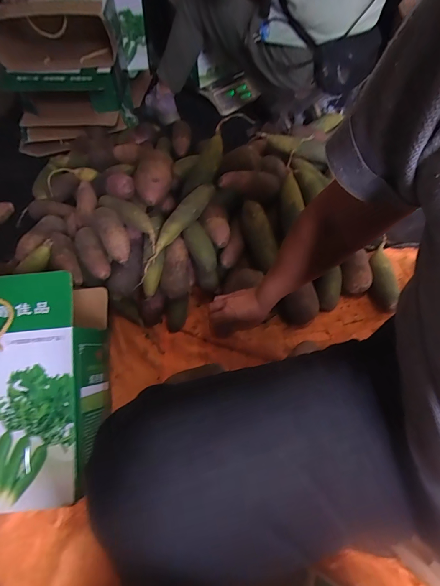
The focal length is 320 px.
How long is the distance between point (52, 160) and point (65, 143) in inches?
7.49

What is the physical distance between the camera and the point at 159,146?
3.941 ft

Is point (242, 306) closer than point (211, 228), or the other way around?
point (242, 306)

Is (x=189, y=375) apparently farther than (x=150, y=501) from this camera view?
Yes

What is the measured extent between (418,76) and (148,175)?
0.67 m

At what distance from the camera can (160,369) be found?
73.0 cm

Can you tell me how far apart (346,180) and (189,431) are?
0.23 meters

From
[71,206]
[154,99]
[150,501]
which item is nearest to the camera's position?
[150,501]

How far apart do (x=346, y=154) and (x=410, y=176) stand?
0.06 m

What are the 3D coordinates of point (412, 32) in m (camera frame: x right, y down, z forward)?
(0.114, -0.155, 0.192)

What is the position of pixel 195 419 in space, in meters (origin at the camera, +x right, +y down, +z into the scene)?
(-0.018, 0.095, 0.244)

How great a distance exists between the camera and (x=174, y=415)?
0.25 metres

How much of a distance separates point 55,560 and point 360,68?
1408mm

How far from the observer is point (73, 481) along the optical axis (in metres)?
0.47

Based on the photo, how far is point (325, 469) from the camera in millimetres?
259

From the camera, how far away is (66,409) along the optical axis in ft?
1.59

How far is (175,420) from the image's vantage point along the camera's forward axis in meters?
0.24

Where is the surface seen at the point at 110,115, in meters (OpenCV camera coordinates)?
(-0.401, -0.652, 1.181)

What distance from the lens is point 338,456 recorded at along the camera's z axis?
0.27 metres

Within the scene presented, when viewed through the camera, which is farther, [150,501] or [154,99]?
[154,99]

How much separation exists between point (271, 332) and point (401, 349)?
0.47m

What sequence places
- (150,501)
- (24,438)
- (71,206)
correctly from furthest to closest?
(71,206) > (24,438) > (150,501)

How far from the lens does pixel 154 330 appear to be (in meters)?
0.78
